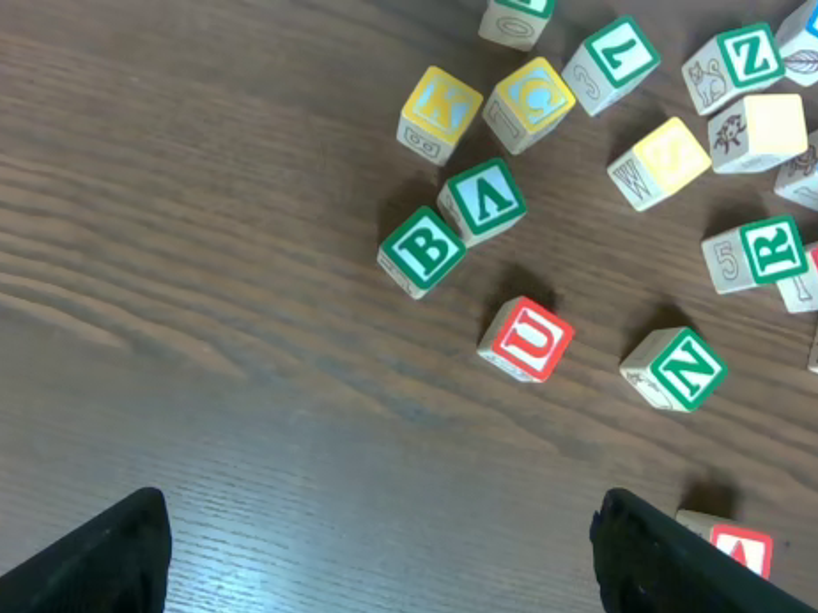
| width (the block at 438,114) (centimetres) | 3 |
